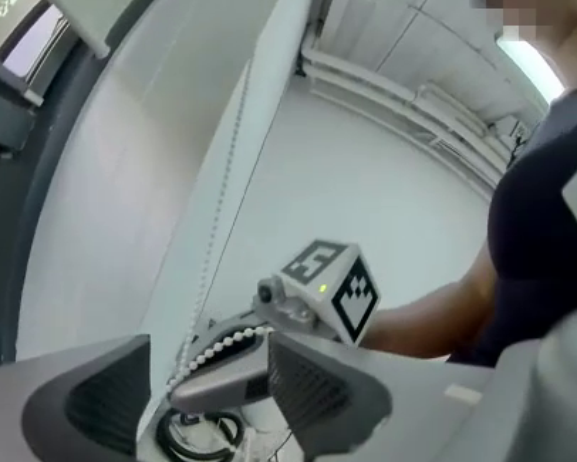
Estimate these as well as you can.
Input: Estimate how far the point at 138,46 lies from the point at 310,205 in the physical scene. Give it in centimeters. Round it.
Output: Around 175cm
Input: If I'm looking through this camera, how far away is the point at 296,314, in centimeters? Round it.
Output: Around 17cm
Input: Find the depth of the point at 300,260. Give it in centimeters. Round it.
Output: Around 21cm
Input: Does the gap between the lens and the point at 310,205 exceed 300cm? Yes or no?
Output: No
